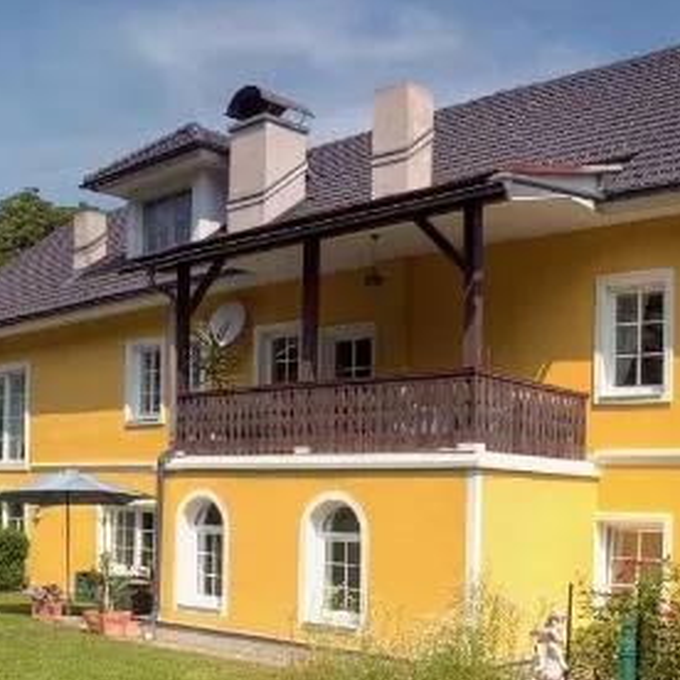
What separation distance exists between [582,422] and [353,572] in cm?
342

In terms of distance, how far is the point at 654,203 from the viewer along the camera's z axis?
563 inches

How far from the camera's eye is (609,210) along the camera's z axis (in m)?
14.6

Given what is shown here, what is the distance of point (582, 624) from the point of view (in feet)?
44.8

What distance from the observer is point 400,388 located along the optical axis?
44.4 ft

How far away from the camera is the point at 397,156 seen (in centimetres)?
1726

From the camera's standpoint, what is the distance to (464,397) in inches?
508

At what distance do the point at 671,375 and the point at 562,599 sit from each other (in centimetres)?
297

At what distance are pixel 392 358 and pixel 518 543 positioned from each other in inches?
179

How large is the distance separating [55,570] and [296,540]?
9.27 meters

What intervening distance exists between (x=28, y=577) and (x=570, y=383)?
40.0 feet

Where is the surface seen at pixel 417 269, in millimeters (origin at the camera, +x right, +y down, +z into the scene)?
(1064, -962, 16931)

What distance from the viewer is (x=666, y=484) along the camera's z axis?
47.3 feet

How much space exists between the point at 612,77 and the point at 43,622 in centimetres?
1153

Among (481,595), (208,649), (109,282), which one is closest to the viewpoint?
(481,595)

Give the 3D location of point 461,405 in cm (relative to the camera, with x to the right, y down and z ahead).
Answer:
(130, 72, 1290)

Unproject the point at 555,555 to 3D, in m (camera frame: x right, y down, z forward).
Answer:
(2.49, 2.52, 13.84)

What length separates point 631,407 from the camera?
48.4 feet

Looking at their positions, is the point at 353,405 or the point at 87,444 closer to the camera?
the point at 353,405

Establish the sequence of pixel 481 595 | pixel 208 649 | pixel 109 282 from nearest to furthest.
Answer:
pixel 481 595 < pixel 208 649 < pixel 109 282

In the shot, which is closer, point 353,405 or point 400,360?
point 353,405

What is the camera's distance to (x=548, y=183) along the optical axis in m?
13.6
